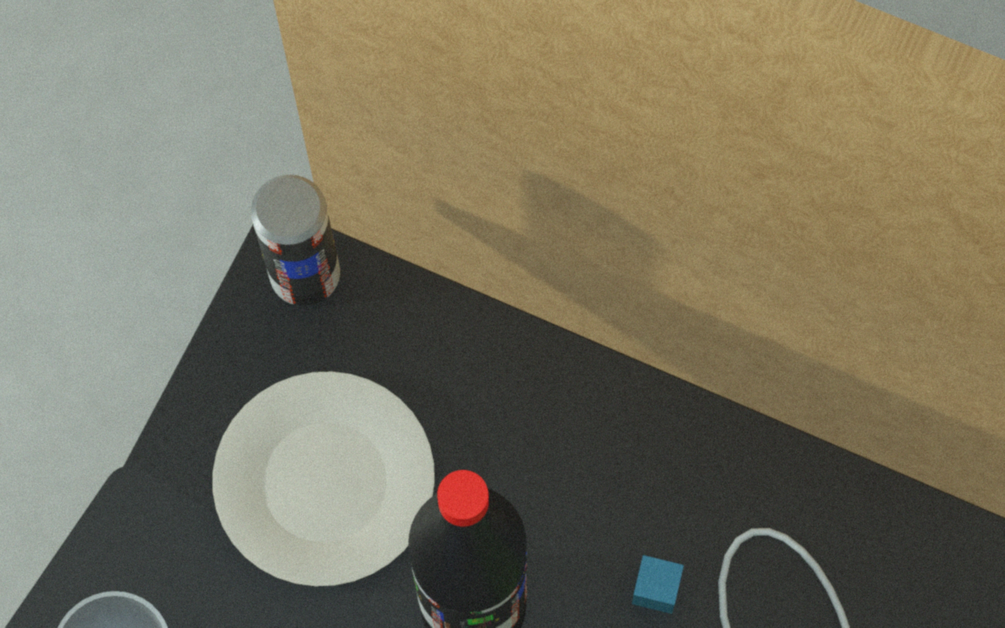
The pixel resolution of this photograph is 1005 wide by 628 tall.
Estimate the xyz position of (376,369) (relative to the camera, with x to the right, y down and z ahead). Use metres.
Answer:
(-0.094, 0.041, 1.699)

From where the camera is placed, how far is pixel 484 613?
4.900ft

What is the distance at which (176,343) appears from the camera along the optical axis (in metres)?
2.449

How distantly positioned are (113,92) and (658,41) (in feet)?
4.182

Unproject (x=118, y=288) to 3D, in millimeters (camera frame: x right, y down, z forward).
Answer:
(-415, -28, 2471)

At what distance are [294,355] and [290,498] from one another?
0.363 feet

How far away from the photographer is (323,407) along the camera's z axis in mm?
1679

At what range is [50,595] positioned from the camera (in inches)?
64.68

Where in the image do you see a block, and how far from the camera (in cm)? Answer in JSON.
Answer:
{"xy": [657, 584], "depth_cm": 161.2}

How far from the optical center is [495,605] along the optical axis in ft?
4.872

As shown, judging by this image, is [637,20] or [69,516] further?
[69,516]

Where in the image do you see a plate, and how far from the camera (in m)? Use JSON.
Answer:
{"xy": [322, 478], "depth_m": 1.666}

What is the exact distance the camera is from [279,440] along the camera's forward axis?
167.6 cm

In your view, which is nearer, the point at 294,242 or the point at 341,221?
the point at 294,242

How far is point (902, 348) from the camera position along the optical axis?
5.453ft

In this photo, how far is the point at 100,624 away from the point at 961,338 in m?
0.630

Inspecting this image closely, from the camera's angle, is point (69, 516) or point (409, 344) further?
point (69, 516)

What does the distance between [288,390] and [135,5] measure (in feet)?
3.374

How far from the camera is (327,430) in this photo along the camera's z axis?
1679 millimetres
